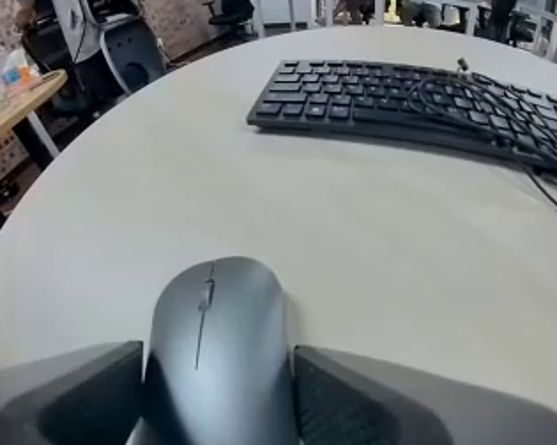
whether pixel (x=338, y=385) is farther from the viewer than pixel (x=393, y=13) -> No.
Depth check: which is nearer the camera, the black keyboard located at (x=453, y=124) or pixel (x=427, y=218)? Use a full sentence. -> Between the black keyboard located at (x=453, y=124) and pixel (x=427, y=218), the one closer to the camera is pixel (x=427, y=218).
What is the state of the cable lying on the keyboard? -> Loosely coiled
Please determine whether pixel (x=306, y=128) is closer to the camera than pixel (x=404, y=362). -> No.
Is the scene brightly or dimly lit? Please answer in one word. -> Brightly
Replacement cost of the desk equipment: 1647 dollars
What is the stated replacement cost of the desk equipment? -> The stated replacement cost of the desk equipment is 1647 dollars.
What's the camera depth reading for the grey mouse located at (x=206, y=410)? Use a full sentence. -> From where the picture was taken, the grey mouse located at (x=206, y=410) is about 7 cm away.
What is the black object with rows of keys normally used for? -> It is normally used for typing text and commands into a computer.
